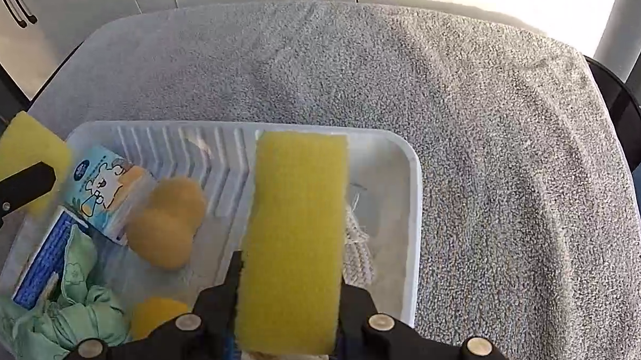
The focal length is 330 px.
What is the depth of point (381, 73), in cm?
25.0
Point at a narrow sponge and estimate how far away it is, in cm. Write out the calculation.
Position in the image: (288, 295)
Edge pixels: (244, 239), (342, 248)
Size in pixels = √((342 − 244)² + (248 − 239)²) = 98 px
Actual size ≈ 2.5 cm
Depth = focal length × actual size / size in pixels = 330 × 2.5 / 98 = 8.4 cm
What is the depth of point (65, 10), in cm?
52.1
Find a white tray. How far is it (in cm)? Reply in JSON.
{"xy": [208, 152], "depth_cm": 22.0}
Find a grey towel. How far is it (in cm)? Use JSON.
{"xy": [533, 251], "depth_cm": 15.0}
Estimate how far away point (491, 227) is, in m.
0.166
